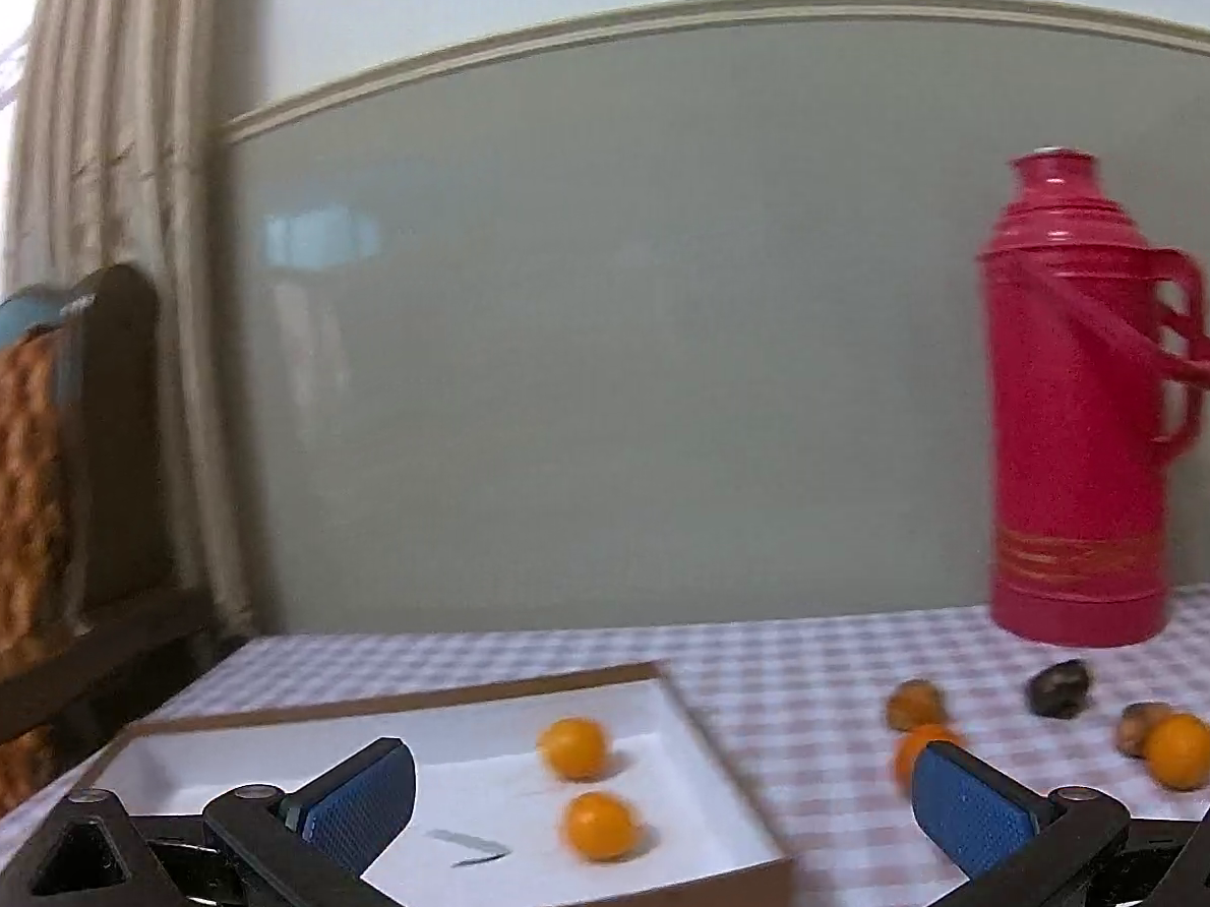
Consider the small round yellow-brown fruit @ [917, 703]. Is the tangerine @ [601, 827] to its right or its left in the image?
left

Would the tangerine turn out too wide for fingers spreading to 2 inches? (yes/no)
no

